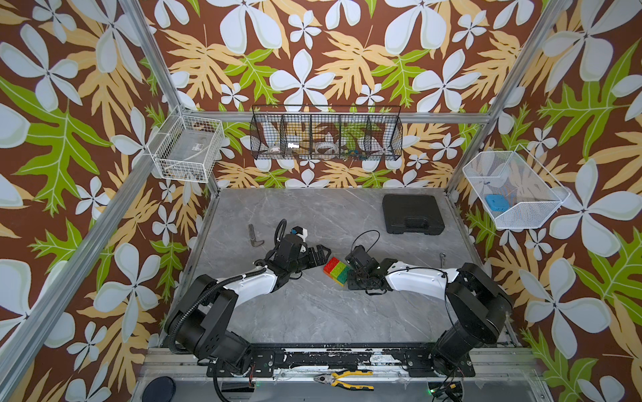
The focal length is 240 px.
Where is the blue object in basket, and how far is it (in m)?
(497, 202), 0.818 m
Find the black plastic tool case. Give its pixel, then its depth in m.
(425, 216), 1.048 m
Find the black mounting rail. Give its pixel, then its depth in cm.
(405, 359), 76.6 cm
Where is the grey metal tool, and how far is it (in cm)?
(254, 243), 102.6 cm
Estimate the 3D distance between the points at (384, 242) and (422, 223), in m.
0.183
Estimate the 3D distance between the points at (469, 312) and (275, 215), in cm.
85.5
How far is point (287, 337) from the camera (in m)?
0.807
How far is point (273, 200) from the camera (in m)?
1.190
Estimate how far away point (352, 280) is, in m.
0.823
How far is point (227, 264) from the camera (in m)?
0.978
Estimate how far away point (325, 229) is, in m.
1.086
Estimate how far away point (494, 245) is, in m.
0.954
